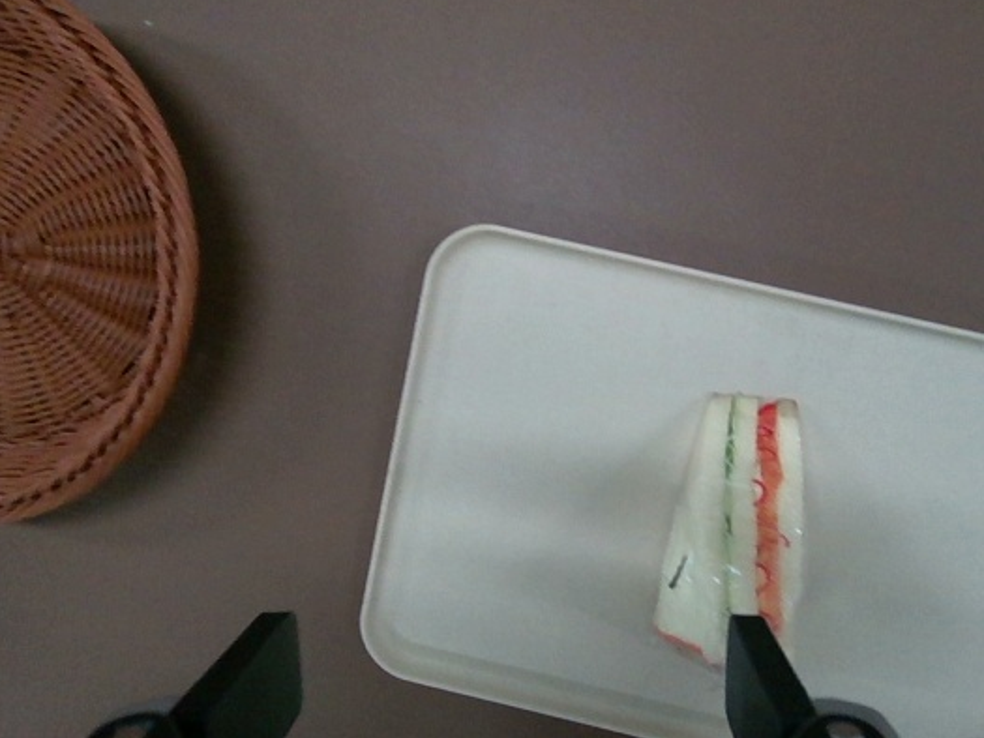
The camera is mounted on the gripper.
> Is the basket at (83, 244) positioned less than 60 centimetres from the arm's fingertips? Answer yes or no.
yes
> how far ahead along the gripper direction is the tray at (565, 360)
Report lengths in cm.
24.6 centimetres
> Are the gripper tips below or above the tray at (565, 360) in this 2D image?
below
